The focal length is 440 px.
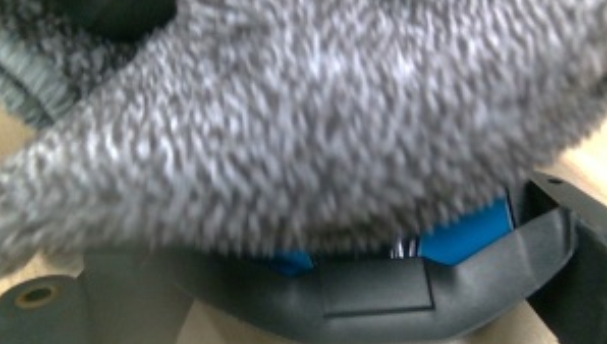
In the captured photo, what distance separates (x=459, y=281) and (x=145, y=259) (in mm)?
51

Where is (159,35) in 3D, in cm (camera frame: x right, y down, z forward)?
(-2.0, -1.9, 6.3)

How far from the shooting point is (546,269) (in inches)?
2.77

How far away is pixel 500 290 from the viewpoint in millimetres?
69

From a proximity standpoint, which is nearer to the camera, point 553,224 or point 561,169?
point 553,224

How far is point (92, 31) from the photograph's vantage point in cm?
6.5

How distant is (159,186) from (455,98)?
0.041 meters

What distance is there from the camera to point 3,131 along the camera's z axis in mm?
128

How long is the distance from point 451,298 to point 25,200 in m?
0.060

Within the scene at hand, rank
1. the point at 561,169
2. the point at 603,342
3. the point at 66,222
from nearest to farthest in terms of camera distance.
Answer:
1. the point at 66,222
2. the point at 603,342
3. the point at 561,169

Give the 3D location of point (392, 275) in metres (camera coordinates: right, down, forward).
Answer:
(0.014, 0.017, 0.072)

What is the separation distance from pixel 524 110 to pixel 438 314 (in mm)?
33

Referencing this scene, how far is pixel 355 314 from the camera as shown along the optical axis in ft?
0.225

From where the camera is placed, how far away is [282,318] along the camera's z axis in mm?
69

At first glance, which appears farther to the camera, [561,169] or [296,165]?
[561,169]

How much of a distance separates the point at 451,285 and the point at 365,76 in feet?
0.120

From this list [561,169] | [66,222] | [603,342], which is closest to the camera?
[66,222]

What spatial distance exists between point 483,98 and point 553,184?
40 millimetres

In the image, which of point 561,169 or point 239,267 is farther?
point 561,169

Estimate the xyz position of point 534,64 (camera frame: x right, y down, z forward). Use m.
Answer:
(0.033, -0.016, 0.063)

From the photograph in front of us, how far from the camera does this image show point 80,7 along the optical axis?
62mm

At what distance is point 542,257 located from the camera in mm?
71

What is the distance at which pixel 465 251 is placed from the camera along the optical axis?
74 millimetres
